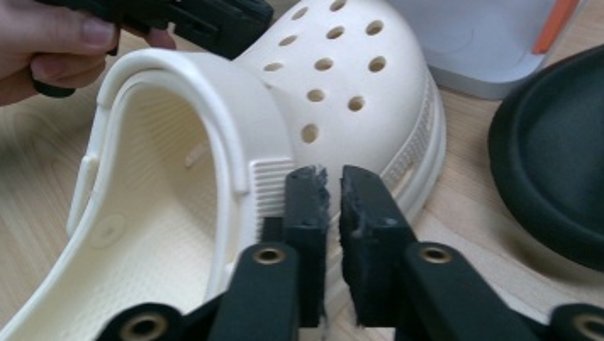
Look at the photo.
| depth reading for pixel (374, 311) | 77 mm |
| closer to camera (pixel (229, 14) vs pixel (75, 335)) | pixel (75, 335) |
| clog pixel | (340, 68) |
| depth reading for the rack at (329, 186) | not in the image |
